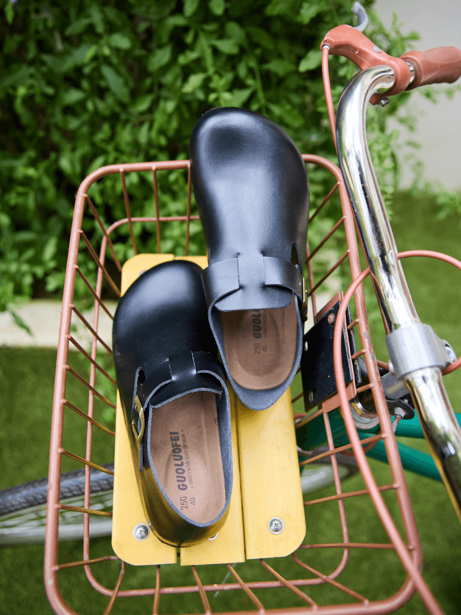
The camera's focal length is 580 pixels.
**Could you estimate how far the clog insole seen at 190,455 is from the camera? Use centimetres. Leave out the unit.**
51.4

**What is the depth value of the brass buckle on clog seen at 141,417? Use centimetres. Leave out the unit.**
45.4

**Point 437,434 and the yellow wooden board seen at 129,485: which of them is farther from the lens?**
yellow wooden board seen at 129,485

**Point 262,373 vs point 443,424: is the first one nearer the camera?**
no

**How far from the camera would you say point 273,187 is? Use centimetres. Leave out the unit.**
50.7

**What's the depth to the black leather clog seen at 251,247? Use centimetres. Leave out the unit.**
47.9

